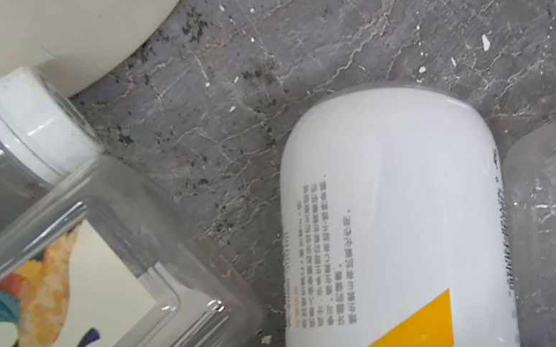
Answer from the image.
Query: How far does the camera sit from point column 217, row 65, in cm? Answer in a sentence.
Result: Along the camera's viewing axis, point column 217, row 65 is 21cm out.
Query: I'm wondering how far point column 345, row 258 is from point column 217, row 65. Answer in cm. Answer in a sentence.
Result: distance from point column 217, row 65 to point column 345, row 258 is roughly 12cm
Query: I want to know how far point column 345, row 258 is from the camera. Answer in cm. Answer in a sentence.
Result: Point column 345, row 258 sits 12cm from the camera.
Query: Which lies at a shorter distance from the camera: point column 549, row 59 or point column 88, row 218? Answer in a sentence.
Result: Of point column 549, row 59 and point column 88, row 218, the shallower in depth is point column 88, row 218.
Query: Camera-to-point column 60, row 170 range, in cm? Answer in a sentence.
Result: The picture puts point column 60, row 170 at a depth of 16cm.
